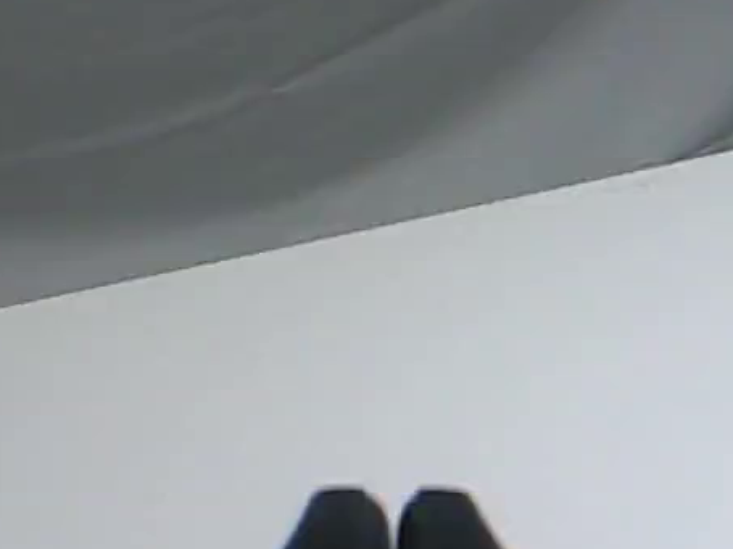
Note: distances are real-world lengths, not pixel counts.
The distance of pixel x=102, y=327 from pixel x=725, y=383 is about 28.8 cm.
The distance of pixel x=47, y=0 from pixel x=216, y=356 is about 57.3 cm.
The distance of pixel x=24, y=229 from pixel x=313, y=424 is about 69.3 cm.
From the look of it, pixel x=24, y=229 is 119.5 cm from the camera.
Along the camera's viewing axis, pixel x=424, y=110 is 122.3 cm out.
